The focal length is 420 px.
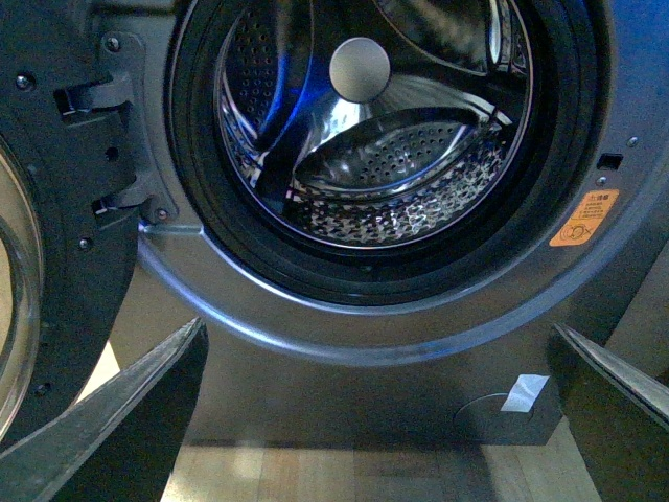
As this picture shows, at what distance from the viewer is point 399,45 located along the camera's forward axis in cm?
70.3

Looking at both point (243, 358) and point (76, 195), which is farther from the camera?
point (243, 358)

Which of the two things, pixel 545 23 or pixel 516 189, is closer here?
pixel 545 23

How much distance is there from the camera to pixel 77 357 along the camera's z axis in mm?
339

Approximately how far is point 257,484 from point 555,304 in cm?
46.7

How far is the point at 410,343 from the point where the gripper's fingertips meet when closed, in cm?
42.4

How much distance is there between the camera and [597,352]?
8.4 cm

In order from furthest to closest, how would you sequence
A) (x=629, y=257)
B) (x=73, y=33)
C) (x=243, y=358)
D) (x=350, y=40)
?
(x=350, y=40), (x=243, y=358), (x=629, y=257), (x=73, y=33)

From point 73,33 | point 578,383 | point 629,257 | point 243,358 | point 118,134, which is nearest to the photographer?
point 578,383

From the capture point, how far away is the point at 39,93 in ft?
0.85

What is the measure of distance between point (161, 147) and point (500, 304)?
38.6cm

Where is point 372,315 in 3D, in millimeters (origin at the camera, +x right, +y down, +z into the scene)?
(45, 67, 482)

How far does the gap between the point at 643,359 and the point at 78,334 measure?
625mm

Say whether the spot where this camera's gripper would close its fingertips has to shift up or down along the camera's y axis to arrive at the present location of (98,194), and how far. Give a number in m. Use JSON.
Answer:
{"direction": "up", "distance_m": 0.067}

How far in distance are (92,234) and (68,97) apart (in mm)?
100

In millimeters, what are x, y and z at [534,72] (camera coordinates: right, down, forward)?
(180, -166, 372)

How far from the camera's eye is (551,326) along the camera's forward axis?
1.584 ft

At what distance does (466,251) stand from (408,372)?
0.17m

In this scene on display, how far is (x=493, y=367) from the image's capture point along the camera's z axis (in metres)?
0.52

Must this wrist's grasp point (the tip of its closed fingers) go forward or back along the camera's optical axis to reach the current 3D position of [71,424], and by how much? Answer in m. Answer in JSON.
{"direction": "back", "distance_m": 0.037}

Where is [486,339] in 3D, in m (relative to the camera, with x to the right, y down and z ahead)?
(0.179, 0.096, 0.488)

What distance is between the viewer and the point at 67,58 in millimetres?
272

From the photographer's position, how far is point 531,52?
36.0 centimetres

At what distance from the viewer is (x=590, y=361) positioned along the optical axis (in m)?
0.08

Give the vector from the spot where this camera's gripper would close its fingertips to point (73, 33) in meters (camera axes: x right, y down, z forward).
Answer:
(-0.183, -0.167, 0.173)

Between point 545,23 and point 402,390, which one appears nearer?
point 545,23
